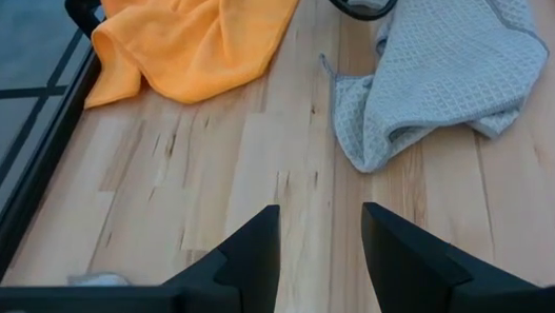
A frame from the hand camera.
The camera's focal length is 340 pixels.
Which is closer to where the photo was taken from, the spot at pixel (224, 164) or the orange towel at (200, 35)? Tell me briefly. Going with the spot at pixel (224, 164).
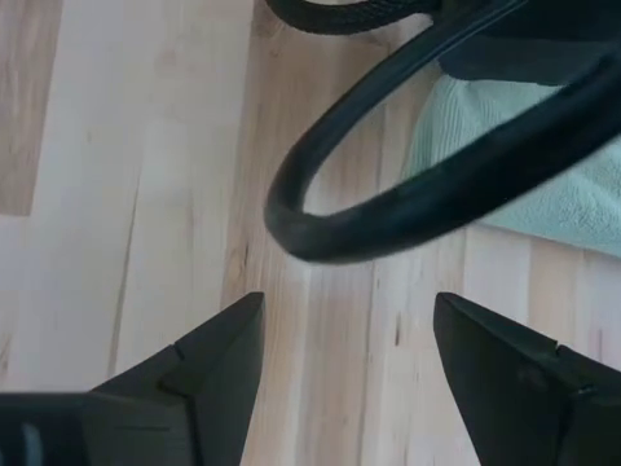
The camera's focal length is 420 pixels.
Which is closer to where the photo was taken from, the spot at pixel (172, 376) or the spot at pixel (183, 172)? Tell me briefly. Going with the spot at pixel (172, 376).
